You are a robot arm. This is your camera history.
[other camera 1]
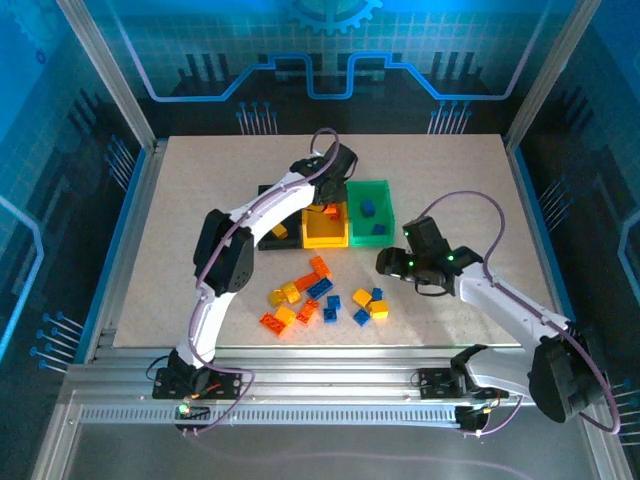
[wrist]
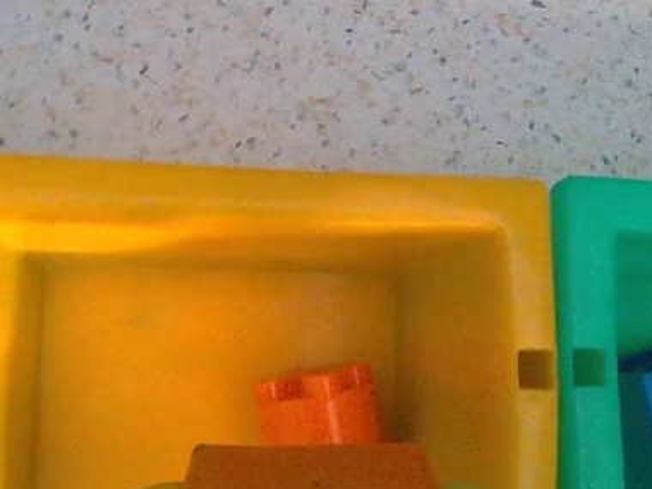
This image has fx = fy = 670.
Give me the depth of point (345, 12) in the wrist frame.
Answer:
About 8.1 in.
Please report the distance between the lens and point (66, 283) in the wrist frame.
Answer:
About 7.0 in.
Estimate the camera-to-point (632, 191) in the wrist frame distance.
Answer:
About 5.0 in.
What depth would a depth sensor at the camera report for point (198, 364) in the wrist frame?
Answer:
About 7.2 in.
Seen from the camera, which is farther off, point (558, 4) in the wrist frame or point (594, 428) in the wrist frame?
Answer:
Point (558, 4) in the wrist frame.
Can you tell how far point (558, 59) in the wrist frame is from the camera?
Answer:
About 8.5 in.
